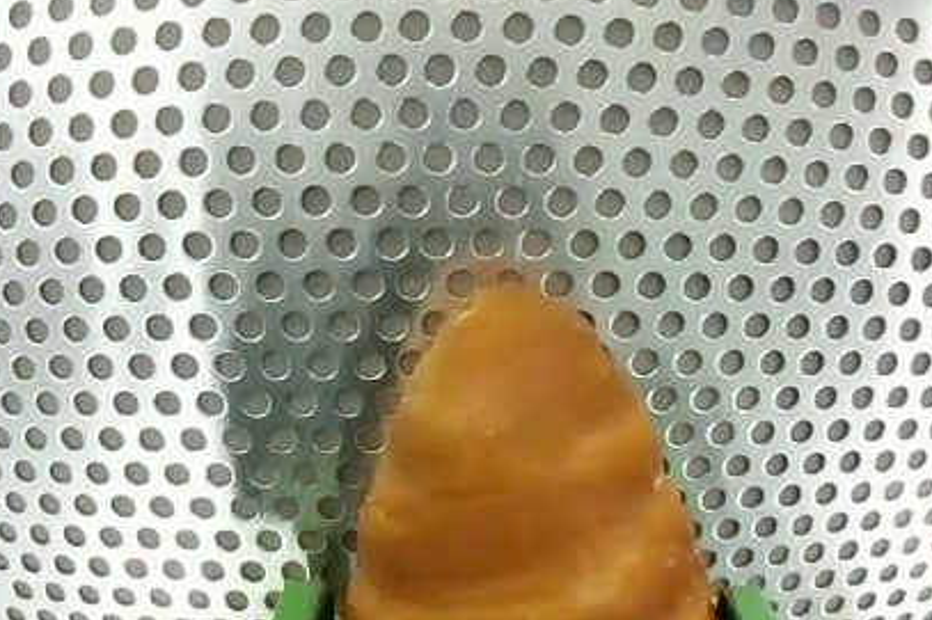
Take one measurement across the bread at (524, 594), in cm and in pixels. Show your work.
Real size ≈ 5.7 cm
Endpoints: (346, 599), (707, 590)
Size in the image = sqrt((707 - 346)^2 + (599 - 590)^2) = 361 px
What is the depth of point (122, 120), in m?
0.122
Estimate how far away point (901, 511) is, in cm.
16.4
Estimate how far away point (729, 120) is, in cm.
13.2
